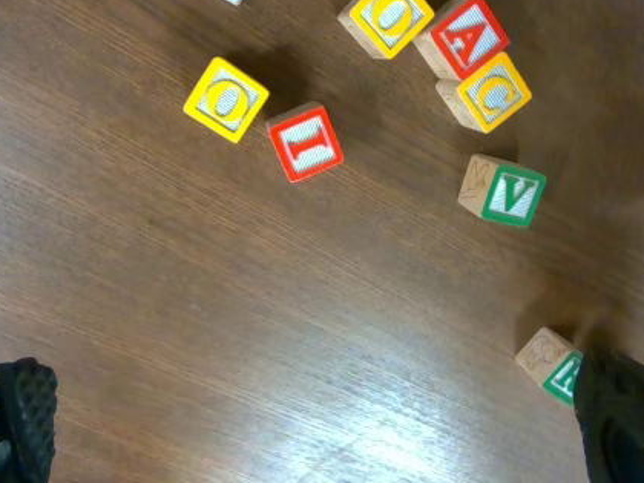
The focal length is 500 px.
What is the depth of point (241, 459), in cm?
33.4
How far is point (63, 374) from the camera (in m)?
0.302
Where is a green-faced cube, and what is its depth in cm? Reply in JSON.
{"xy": [502, 190], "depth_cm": 26.3}
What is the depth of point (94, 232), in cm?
27.8
